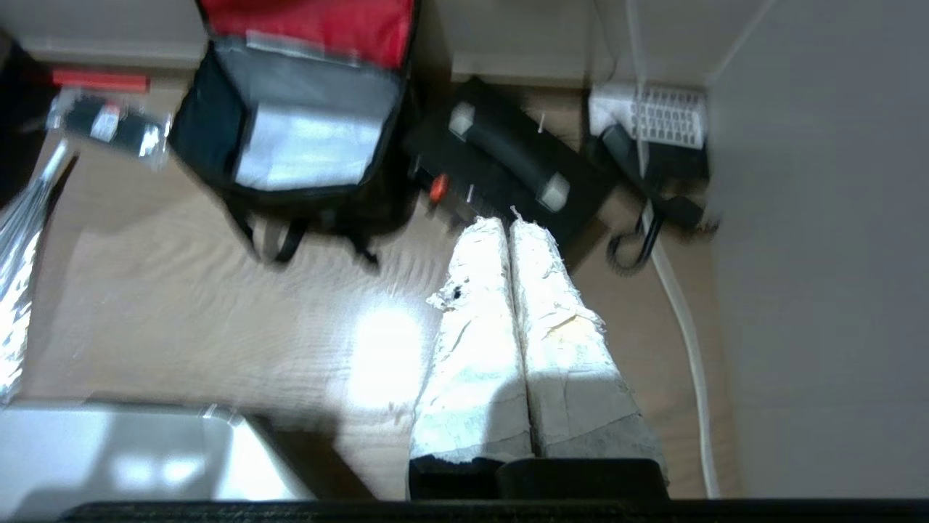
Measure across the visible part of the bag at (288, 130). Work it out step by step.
Actual span ≈ 30.8 cm
Edge pixels: (173, 128), (404, 132)
Span in pixels = sqrt((404 - 173)^2 + (132 - 128)^2) = 231 px
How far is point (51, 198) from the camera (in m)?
0.752
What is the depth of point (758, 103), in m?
0.647
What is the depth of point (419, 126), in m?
0.665
